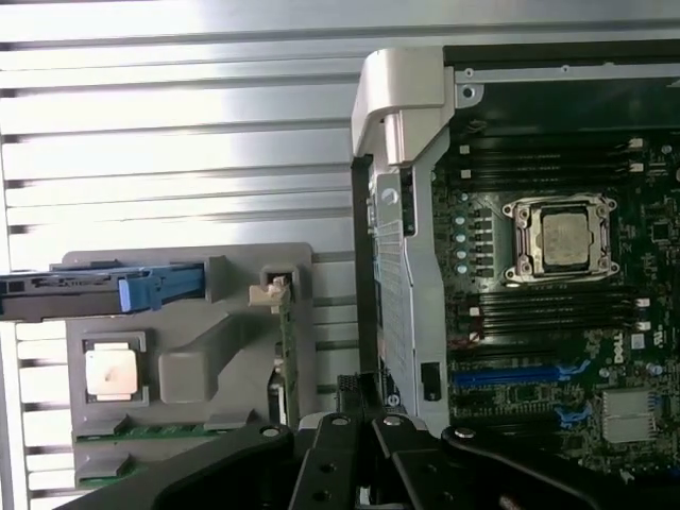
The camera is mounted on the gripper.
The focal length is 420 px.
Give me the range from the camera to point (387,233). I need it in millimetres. 278 mm.
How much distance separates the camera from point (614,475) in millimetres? 373 mm.
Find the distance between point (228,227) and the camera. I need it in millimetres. 373 mm.
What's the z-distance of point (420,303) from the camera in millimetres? 210 mm.
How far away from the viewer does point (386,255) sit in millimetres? 284 mm.
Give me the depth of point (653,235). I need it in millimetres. 367 mm.
